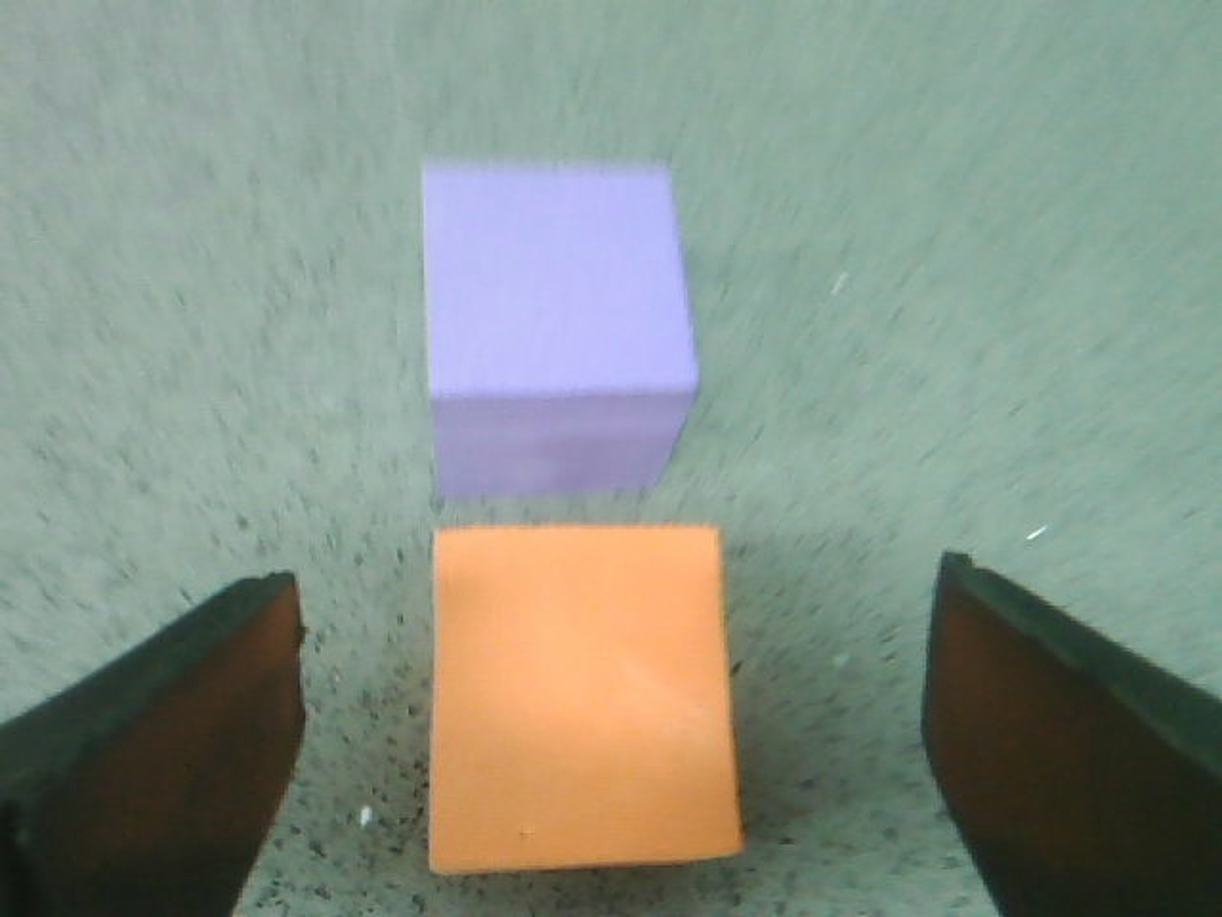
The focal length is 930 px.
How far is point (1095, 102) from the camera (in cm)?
35.9
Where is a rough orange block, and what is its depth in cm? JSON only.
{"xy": [583, 740], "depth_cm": 17.5}
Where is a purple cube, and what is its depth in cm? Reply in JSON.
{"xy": [562, 352], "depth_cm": 21.1}
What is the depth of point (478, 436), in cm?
22.2
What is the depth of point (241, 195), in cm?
29.1
